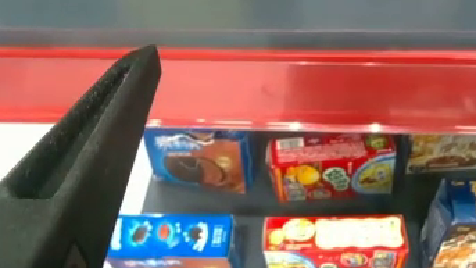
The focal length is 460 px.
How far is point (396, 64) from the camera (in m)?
0.195
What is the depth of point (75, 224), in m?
0.080
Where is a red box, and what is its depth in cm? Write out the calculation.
Location: (325, 167)
Edges: (269, 168), (393, 168)
Apparent size = 393 - 269 = 124 px
Actual size ≈ 13.8 cm
Distance from the camera = focal length × actual size / apparent size = 460 × 13.8 / 124 = 51.2 cm
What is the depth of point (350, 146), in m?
0.497
